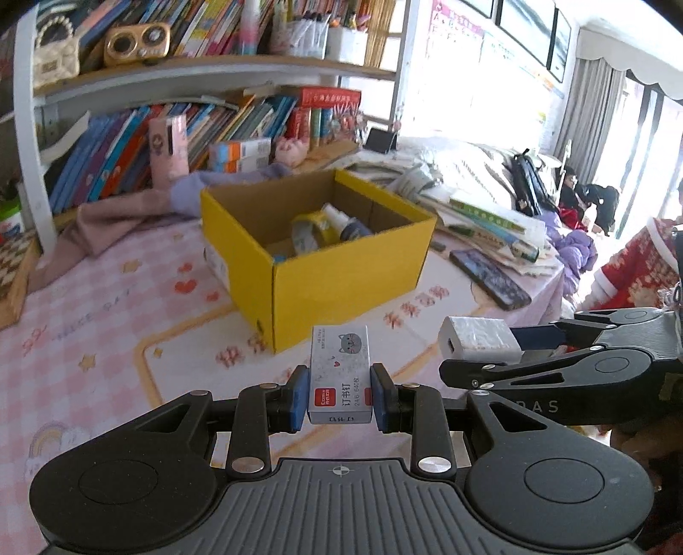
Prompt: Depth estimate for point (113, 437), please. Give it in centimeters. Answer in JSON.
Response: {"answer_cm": 5.8}

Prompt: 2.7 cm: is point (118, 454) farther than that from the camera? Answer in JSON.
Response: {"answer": true}

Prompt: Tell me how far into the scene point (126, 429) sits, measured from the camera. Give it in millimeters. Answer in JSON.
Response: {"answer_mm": 63}

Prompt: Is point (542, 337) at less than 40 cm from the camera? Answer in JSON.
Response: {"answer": true}

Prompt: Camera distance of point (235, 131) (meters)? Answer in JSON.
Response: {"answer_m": 0.676}

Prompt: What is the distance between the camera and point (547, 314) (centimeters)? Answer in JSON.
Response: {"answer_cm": 71.7}

